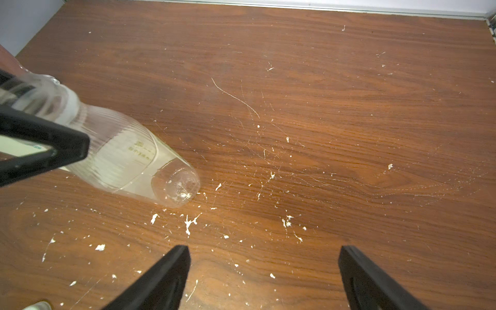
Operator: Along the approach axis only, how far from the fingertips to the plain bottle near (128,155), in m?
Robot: 0.072
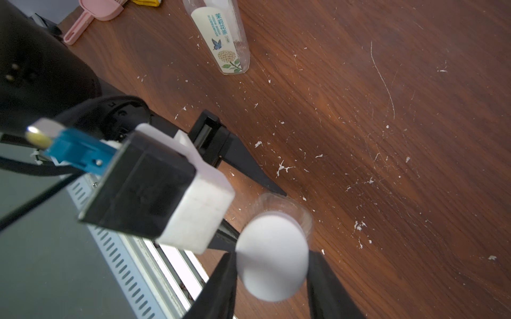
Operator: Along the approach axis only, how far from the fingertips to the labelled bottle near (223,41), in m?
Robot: 0.250
